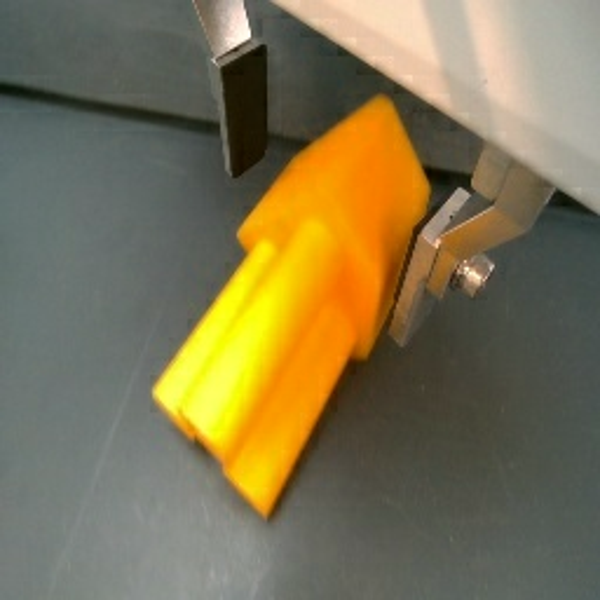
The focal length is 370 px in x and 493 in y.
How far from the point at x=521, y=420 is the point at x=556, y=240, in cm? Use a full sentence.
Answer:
The point at x=556, y=240 and the point at x=521, y=420 are 8.9 cm apart.
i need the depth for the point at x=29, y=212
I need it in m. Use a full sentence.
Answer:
Seen from the camera, the point at x=29, y=212 lies at a depth of 0.198 m.
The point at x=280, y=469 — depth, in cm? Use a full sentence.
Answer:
The point at x=280, y=469 sits 12.1 cm from the camera.
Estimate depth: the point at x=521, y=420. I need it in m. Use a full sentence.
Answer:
The distance between the lens and the point at x=521, y=420 is 0.145 m.
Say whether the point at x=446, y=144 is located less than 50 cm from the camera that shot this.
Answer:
Yes.
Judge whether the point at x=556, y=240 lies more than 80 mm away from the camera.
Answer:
Yes.
